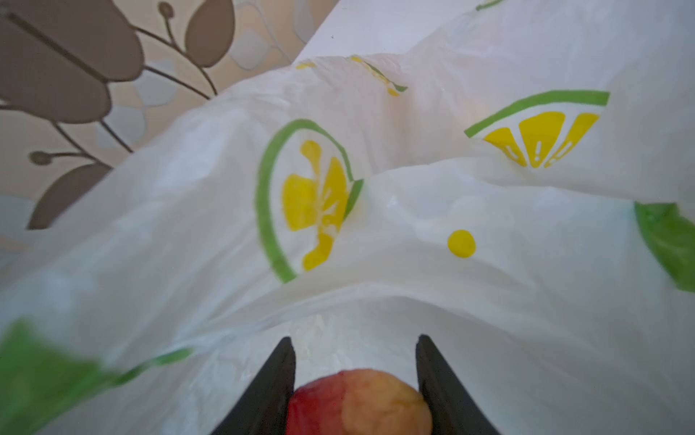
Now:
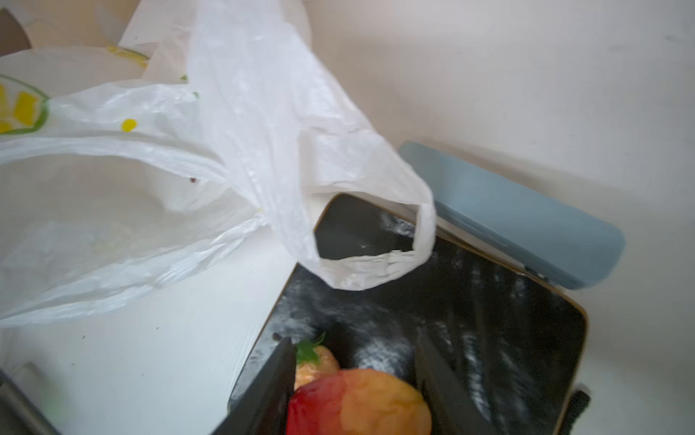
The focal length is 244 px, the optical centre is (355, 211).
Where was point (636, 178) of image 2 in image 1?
out of view
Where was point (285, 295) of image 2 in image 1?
out of view
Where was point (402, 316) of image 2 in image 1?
out of view
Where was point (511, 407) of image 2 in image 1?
out of view
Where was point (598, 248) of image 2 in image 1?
out of view
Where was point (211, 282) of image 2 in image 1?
out of view
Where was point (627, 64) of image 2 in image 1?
out of view
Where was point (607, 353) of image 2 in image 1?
out of view
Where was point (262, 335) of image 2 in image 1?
out of view
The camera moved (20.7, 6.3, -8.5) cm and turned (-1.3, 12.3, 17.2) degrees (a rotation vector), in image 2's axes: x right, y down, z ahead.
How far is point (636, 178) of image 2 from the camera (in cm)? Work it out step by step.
Same point in image 1: out of view, so can't triangulate
Depth by eye ≈ 17.9 cm
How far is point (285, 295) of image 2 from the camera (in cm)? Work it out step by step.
Same point in image 1: out of view, so can't triangulate
Depth by eye ≈ 21.4 cm
